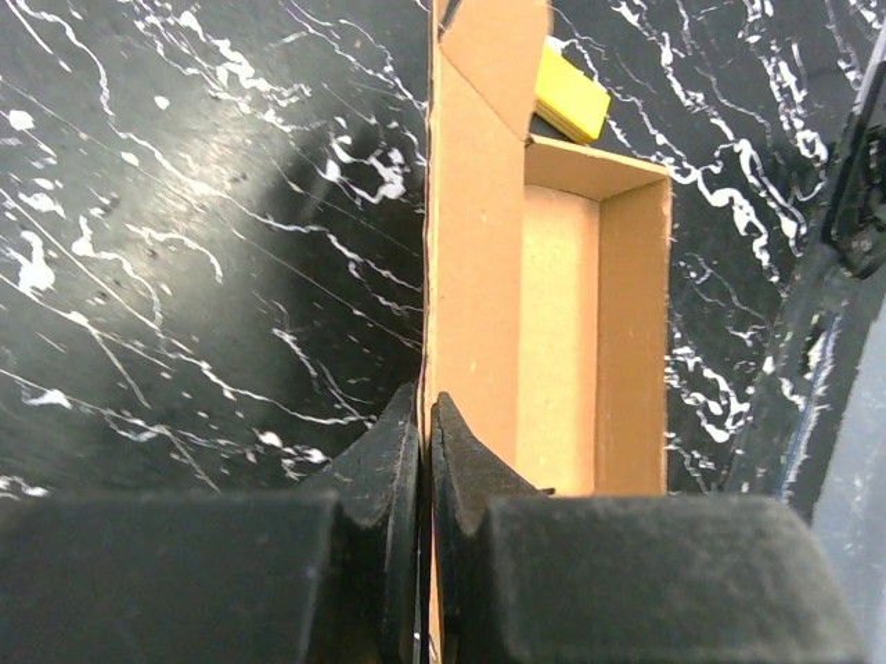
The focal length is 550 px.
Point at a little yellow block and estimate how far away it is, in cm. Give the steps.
Location: (571, 100)
Endpoints: (548, 120), (584, 76)
Size in the image = √((584 - 548)² + (120 - 76)²) = 57 px
Physical size ≈ 3.3 cm
Depth = focal length · physical size / size in the image = 550 · 3.3 / 57 = 31.8 cm
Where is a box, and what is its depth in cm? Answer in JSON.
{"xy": [548, 231], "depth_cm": 29.8}
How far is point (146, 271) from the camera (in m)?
0.22
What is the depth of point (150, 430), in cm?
21.7
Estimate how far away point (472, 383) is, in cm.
18.6
